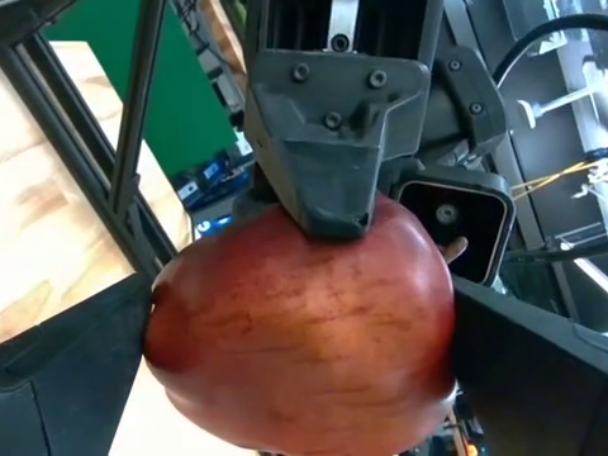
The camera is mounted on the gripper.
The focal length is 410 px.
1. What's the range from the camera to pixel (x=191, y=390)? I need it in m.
Its depth is about 0.089 m.
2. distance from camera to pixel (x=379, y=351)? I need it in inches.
The camera is 3.4 in from pixel (x=379, y=351).
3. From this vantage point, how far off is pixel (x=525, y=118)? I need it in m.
Roughly 3.562 m.
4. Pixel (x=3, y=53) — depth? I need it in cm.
I'd estimate 38.8 cm.
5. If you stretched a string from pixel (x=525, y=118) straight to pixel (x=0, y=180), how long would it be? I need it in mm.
It comes to 3920 mm.
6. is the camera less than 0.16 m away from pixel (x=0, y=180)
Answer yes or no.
No
